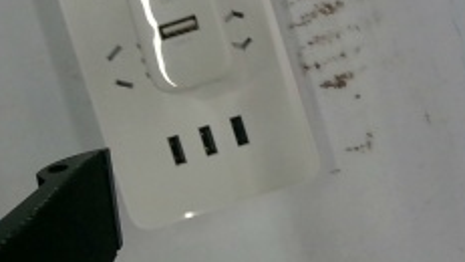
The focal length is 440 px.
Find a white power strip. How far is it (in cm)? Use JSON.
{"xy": [210, 144], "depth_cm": 18.3}
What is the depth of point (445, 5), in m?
0.209
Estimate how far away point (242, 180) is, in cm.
18.3
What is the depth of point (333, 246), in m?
0.216
